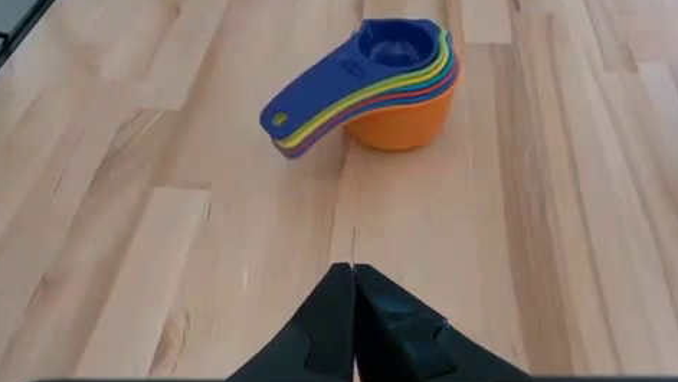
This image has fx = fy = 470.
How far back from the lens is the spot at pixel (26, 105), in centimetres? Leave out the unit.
39.0
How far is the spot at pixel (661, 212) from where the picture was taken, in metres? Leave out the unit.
0.314
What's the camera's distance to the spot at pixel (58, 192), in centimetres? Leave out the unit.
33.2
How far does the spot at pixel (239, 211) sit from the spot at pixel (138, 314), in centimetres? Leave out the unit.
9.2
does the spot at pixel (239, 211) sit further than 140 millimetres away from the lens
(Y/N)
Y
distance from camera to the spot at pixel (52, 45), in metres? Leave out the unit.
0.440
